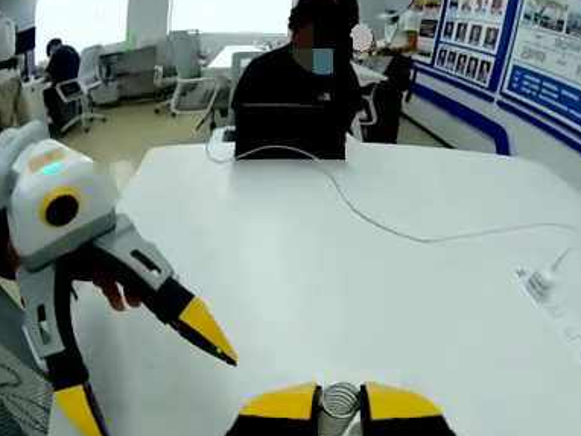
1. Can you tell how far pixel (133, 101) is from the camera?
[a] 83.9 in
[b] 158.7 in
b
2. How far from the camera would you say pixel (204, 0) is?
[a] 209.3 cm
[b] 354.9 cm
b
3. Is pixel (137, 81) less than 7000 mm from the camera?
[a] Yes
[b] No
a
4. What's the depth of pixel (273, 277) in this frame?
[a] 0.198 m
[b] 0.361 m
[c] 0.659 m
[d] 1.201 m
b
